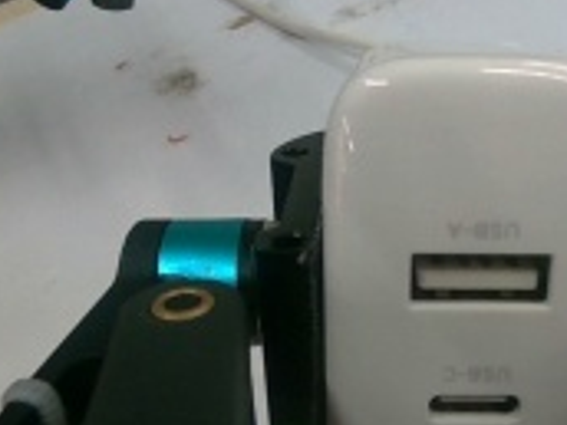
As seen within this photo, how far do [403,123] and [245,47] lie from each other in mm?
385

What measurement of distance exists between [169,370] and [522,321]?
0.04 meters

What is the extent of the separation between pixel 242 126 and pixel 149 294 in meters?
0.32

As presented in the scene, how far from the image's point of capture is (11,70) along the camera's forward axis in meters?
0.50

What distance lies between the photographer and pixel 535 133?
0.249ft

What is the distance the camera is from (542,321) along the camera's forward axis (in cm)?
8.0

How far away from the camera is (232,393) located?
0.07 meters

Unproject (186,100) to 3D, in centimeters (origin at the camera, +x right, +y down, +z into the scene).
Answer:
(-5.4, -6.4, 42.5)

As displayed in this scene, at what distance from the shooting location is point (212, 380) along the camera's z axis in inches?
2.61

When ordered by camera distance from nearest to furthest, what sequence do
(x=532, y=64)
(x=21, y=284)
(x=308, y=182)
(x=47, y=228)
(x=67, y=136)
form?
(x=532, y=64) → (x=308, y=182) → (x=21, y=284) → (x=47, y=228) → (x=67, y=136)

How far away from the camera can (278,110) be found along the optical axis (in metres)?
0.40

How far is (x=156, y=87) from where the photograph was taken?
17.42 inches

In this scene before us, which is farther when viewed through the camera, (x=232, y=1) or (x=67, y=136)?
(x=232, y=1)

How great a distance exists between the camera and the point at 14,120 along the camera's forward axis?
456 millimetres

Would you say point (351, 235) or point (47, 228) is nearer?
point (351, 235)

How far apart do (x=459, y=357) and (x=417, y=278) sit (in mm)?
11

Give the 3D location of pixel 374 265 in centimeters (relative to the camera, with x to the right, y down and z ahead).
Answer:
(1.1, 0.6, 8.2)

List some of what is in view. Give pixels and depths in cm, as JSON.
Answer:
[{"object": "white USB charger", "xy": [482, 304], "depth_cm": 8.1}]
